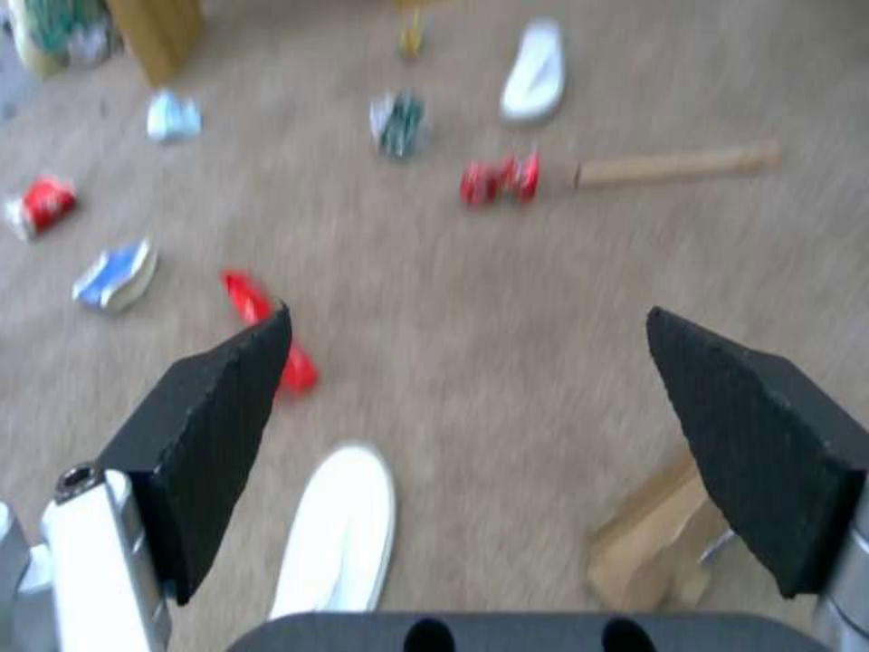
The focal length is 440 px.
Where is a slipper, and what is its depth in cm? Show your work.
Location: (339, 544)
Endpoints: (291, 525), (391, 549)
Span in pixels = sqrt((391 - 291)**2 + (549 - 525)**2) = 103 px
Actual span ~ 10.5 cm
Distance from the camera = focal length * actual span / span in pixels = 440 * 10.5 / 103 = 44.9 cm
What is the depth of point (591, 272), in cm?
55.4
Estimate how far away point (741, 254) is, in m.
0.519
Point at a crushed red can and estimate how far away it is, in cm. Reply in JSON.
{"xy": [32, 214], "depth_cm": 88.9}
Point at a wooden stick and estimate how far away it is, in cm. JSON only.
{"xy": [759, 157], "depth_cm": 57.5}
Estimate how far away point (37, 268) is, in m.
0.854
